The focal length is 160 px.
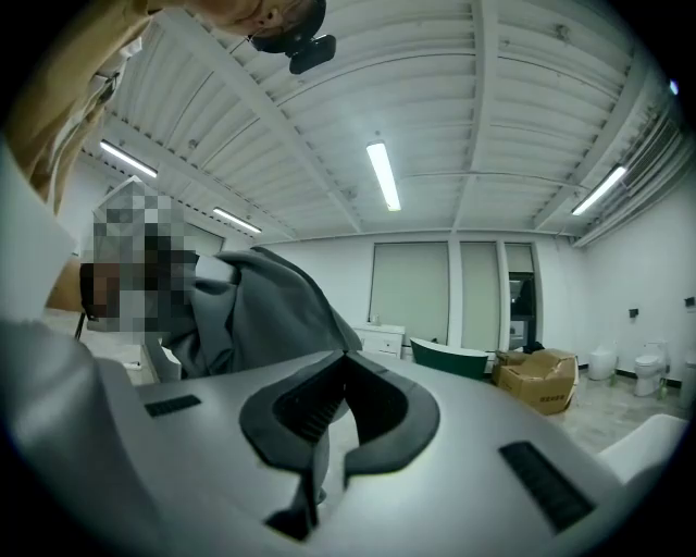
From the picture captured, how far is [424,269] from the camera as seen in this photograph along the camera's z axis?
121.35 inches

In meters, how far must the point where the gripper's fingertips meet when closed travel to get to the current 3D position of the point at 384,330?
2.65

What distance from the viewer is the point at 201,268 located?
145mm

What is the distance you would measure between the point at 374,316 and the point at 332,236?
2001 mm

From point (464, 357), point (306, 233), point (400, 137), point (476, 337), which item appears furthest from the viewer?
point (306, 233)

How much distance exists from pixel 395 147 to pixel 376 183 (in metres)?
0.50

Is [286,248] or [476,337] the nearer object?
[476,337]

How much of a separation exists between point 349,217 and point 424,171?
1462 millimetres

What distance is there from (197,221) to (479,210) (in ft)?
20.94

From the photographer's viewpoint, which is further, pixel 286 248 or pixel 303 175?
pixel 286 248

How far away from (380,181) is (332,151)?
2.300 feet

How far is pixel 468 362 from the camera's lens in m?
1.84

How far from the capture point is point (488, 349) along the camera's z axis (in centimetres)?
225.5

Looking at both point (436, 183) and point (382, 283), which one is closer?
point (436, 183)

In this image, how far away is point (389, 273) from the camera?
3327 millimetres

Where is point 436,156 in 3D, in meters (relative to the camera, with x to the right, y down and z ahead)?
(1.048, -1.370, 1.569)

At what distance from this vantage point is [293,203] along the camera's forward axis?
292.4 centimetres

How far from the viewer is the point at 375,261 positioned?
3.50 m

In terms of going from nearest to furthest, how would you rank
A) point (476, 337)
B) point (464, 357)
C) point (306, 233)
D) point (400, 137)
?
point (400, 137) → point (464, 357) → point (476, 337) → point (306, 233)

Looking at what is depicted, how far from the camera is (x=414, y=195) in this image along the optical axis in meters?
2.34

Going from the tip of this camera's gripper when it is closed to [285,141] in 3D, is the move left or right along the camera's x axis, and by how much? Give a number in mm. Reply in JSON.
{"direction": "left", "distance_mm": 665}

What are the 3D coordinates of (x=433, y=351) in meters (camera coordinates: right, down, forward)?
(1.186, 1.114, 2.003)

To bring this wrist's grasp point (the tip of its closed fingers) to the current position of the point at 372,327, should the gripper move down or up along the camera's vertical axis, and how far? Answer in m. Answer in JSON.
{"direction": "down", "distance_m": 0.878}

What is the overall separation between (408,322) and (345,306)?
1.33 meters

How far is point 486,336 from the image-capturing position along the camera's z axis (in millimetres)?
2331

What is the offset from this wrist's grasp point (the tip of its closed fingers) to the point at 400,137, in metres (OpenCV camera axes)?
(0.578, -1.506, 1.336)

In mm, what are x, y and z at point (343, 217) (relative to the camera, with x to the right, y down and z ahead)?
(-100, -1123, 3267)
